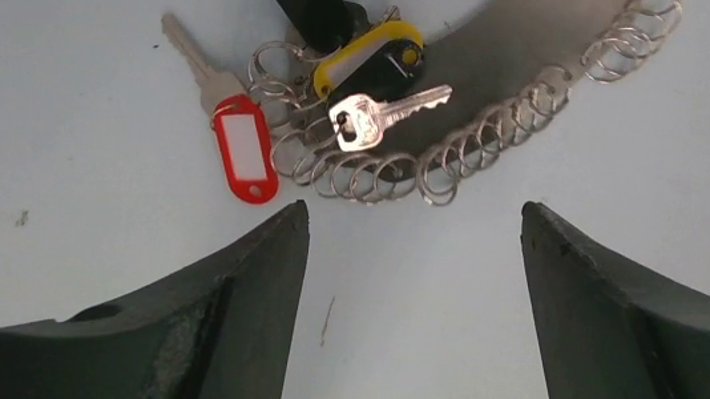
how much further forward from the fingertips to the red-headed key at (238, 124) 2.5 in.
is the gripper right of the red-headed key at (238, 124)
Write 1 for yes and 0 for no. 1
